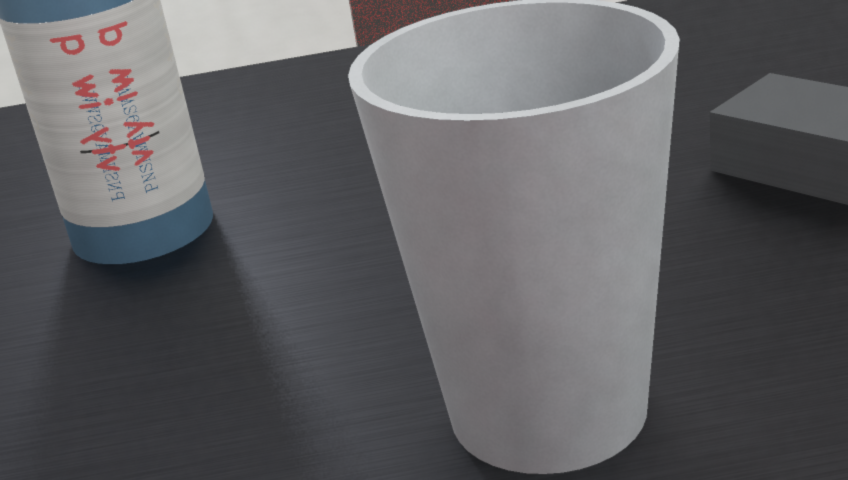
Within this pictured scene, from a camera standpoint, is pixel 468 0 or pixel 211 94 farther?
pixel 468 0

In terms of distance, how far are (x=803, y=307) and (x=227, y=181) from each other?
9.02 inches

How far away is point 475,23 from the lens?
0.291 metres

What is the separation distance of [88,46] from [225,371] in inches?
4.56

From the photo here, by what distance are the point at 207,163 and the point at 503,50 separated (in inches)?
8.47

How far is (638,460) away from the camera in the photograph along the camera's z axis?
0.286 m

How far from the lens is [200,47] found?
264.3cm

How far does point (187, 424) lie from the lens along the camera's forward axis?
32.4cm

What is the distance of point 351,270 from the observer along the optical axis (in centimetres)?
38.6

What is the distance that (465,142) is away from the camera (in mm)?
234

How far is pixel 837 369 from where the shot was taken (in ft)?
1.005

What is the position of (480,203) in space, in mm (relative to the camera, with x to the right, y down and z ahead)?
(12, -8, 242)

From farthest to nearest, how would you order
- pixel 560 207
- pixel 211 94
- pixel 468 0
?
pixel 468 0
pixel 211 94
pixel 560 207

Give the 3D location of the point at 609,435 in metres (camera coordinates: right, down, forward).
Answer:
(0.045, 0.047, 0.284)

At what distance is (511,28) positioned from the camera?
292 mm

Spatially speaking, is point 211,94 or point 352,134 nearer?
point 352,134

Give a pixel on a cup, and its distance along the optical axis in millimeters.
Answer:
(529, 214), 242 millimeters

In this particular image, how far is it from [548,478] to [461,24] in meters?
0.113
